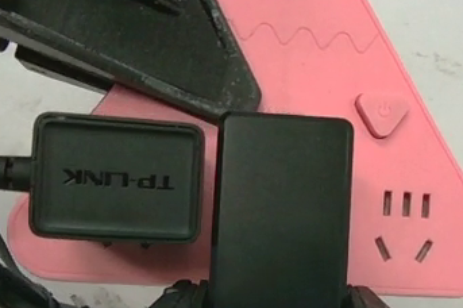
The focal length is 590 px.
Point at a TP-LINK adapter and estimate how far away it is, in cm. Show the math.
Location: (116, 178)
Endpoints: (71, 237), (81, 115)
Size in the image = sqrt((81 - 71)**2 + (237 - 115)**2) = 122 px
True size ~ 2.5 cm
Distance from the camera = focal length * true size / size in the image = 590 * 2.5 / 122 = 12.1 cm
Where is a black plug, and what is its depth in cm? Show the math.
Location: (278, 250)
Endpoints: (211, 274), (346, 281)
Size in the image = sqrt((346 - 211)**2 + (281 - 274)**2) = 135 px
True size ~ 2.9 cm
Distance from the camera = focal length * true size / size in the image = 590 * 2.9 / 135 = 12.7 cm
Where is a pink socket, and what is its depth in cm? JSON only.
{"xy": [419, 169], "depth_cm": 18.2}
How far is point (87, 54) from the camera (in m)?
0.152
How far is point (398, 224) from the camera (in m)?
0.181
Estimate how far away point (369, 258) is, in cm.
17.9
